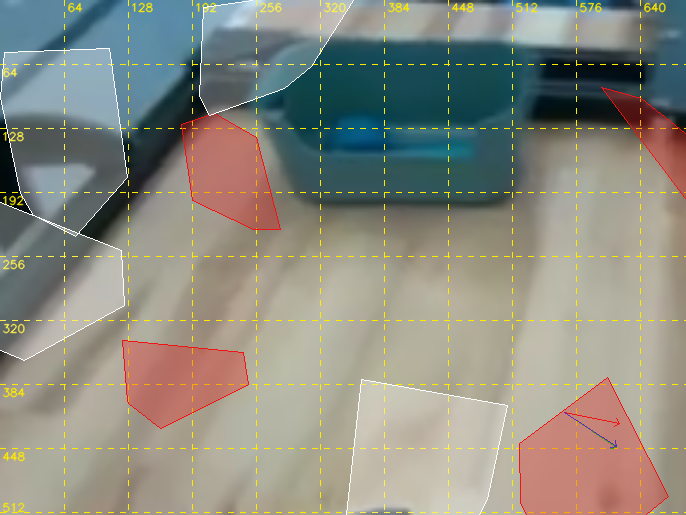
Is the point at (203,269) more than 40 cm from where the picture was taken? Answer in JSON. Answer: {"answer": true}
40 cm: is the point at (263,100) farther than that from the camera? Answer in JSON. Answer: {"answer": true}
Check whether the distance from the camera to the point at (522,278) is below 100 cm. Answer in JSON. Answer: {"answer": true}
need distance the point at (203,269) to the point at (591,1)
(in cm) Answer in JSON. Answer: {"answer_cm": 226.7}
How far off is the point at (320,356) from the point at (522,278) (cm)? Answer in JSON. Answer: {"answer_cm": 11.5}
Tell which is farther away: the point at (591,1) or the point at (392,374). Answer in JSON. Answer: {"answer": "point at (591,1)"}
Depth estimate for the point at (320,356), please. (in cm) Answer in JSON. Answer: {"answer_cm": 48.8}
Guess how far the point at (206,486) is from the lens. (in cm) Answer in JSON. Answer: {"answer_cm": 42.9}
